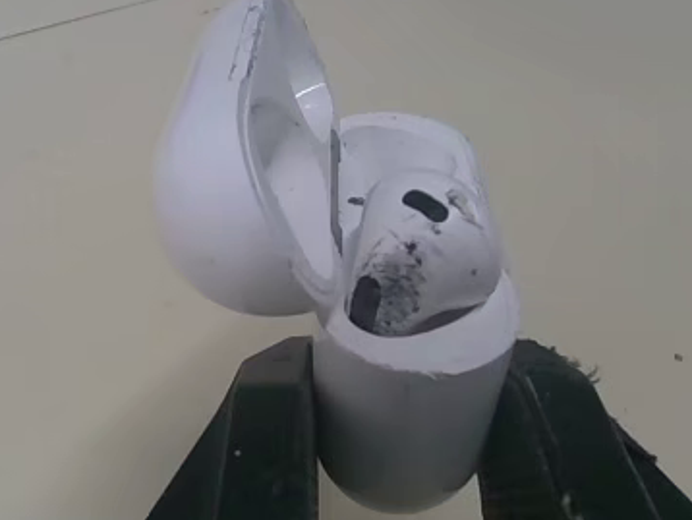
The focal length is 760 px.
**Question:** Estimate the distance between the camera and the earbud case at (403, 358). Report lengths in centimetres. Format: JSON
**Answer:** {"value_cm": 7}

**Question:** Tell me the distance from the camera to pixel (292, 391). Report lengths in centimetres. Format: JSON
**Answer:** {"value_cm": 7}

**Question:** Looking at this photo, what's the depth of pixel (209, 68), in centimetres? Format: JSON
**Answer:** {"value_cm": 8}

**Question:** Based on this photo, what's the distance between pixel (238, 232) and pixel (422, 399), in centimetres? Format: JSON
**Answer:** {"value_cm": 2}

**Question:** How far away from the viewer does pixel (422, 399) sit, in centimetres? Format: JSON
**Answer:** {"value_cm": 7}

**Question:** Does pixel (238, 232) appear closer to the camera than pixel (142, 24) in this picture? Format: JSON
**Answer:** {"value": true}

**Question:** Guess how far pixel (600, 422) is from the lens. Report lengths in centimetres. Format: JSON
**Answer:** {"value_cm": 7}

